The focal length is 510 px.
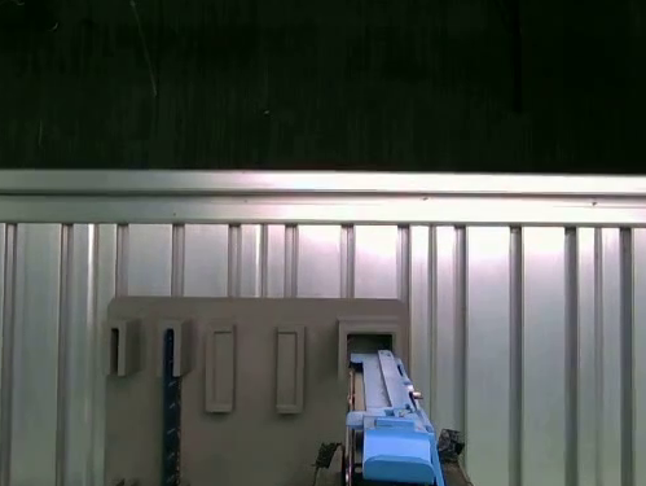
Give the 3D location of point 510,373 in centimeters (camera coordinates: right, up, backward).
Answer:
(13.2, -9.2, -35.0)

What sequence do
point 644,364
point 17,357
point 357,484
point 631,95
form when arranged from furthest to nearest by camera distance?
point 631,95
point 17,357
point 644,364
point 357,484

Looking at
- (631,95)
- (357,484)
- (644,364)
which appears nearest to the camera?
(357,484)

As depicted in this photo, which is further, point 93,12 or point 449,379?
point 93,12

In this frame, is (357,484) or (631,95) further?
(631,95)

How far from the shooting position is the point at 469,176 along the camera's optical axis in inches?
14.09

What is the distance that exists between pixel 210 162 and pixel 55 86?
0.399 metres

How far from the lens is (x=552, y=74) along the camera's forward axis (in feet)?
3.775

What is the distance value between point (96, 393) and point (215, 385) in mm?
88

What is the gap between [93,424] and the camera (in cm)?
36.2

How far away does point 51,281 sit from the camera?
369mm

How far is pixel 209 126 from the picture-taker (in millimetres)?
1178

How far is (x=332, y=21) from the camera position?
1.178m

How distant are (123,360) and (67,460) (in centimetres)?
9.5

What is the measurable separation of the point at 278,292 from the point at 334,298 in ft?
0.131

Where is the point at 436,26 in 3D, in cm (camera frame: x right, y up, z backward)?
(26.3, 49.8, -116.7)

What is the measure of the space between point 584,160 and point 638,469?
947mm

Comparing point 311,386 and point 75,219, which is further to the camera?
point 75,219

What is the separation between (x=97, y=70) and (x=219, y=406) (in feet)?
3.559

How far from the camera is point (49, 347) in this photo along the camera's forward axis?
367 millimetres

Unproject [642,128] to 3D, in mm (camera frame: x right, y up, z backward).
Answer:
(742, 265, -1136)

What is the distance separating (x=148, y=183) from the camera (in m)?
0.369

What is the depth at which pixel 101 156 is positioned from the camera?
1189 mm
